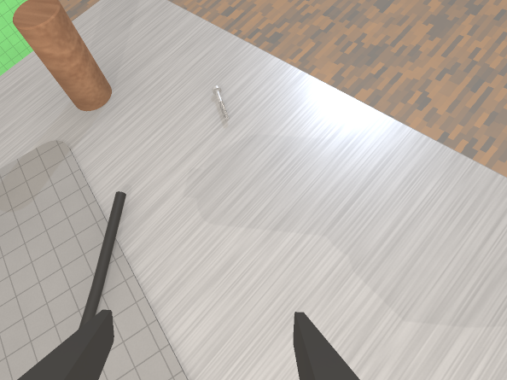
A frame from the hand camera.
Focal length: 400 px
Question: Exercise: find the lateral displacement from the fingertips to the cylinder. I need it in inches. Return JSON. Count right as positive.
Answer: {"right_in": -3.5}

Question: What offset, measured in the gripper's frame, separates the fingertips from pixel 5,378 (inches)? Return JSON. Count right and up and forward as positive.
Answer: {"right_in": -4.0, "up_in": -2.6, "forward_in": 2.0}

Question: What distance along the pointing axis separates the jaws from pixel 305,199 (inches)? Return JSON.
Answer: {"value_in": 3.9}

Question: Please say if pixel 496,236 is on the left or right of the tool. Return JSON.
Answer: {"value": "right"}

Question: Is the bolt beyond where the jaws end up after a 10 inches advance along their pointing direction? Return JSON.
Answer: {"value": false}

Question: what's the forward distance to the cylinder from the fingertips along the gripper's axis
I need it in inches. Return JSON.
Answer: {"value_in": 5.2}

Question: Compared with the jaws, is pixel 305,199 on the left or the right? Return JSON.
Answer: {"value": "right"}

